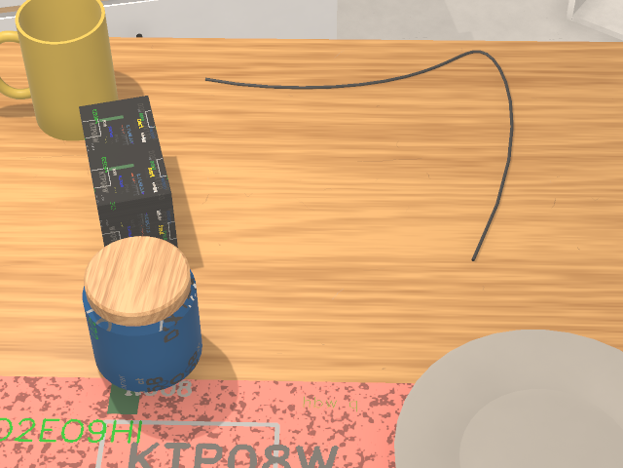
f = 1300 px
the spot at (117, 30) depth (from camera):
1.709 meters
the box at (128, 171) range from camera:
1.072 meters
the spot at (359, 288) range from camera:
1.085 meters
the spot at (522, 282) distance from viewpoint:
1.089 meters
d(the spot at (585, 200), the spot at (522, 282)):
0.115 meters
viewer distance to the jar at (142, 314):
0.943 meters
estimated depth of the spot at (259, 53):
1.289 meters
